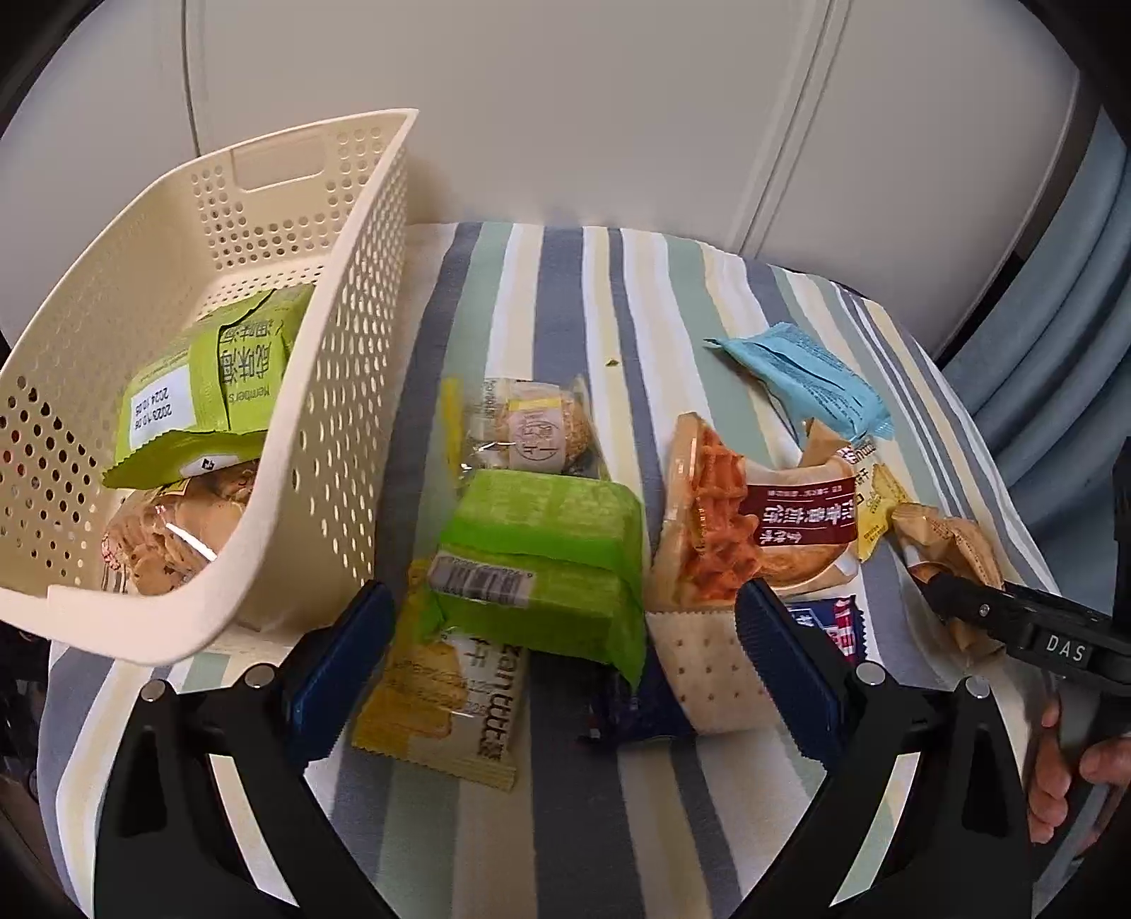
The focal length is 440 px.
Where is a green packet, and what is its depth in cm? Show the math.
Pixel: (539, 560)
Edge pixels: (441, 537), (641, 588)
Size in the image = √((641 - 441)² + (588 - 537)²) = 206 px
Physical size ≈ 6.4 cm
Depth = focal length · physical size / size in the image = 440 · 6.4 / 206 = 13.7 cm
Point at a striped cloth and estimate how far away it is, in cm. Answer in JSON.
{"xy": [654, 830], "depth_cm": 9.8}
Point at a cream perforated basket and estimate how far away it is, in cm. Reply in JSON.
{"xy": [308, 202], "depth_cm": 22.1}
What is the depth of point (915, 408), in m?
0.263
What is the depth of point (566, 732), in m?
0.124
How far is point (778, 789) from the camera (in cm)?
10.5
